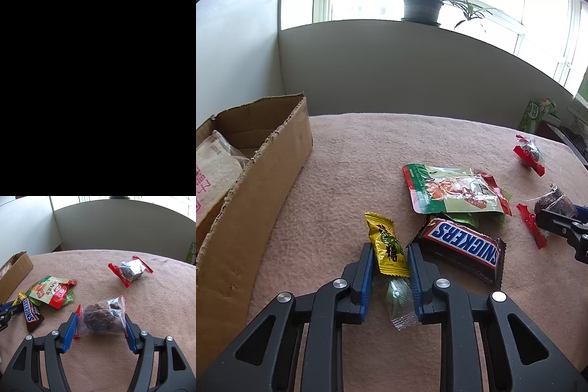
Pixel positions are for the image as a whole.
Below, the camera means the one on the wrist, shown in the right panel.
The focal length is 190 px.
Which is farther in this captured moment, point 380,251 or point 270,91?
point 270,91

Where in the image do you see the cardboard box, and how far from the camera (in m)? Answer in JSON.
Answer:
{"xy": [244, 211], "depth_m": 0.079}

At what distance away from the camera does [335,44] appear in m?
0.445

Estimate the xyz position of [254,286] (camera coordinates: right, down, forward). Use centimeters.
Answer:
(-9.6, 6.2, 9.1)

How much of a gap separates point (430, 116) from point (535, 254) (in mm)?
237

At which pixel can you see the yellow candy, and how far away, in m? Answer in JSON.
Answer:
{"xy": [387, 246], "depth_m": 0.110}

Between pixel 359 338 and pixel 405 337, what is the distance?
28 mm

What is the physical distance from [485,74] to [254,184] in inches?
32.74

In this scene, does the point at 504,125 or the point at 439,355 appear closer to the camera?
the point at 439,355

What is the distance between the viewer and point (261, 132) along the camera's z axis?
0.174 meters

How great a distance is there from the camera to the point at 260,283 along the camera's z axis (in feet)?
0.306

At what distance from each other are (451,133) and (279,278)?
25.6cm

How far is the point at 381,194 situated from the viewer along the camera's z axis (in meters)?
0.158

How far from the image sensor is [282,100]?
0.494 ft

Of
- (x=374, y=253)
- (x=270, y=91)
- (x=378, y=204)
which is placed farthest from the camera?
(x=270, y=91)

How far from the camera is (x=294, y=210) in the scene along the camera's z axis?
0.451 ft

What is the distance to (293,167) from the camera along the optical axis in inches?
5.70

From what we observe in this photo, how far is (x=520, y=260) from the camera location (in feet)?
0.406

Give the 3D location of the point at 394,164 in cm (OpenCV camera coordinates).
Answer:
(0.3, -3.2, 18.4)
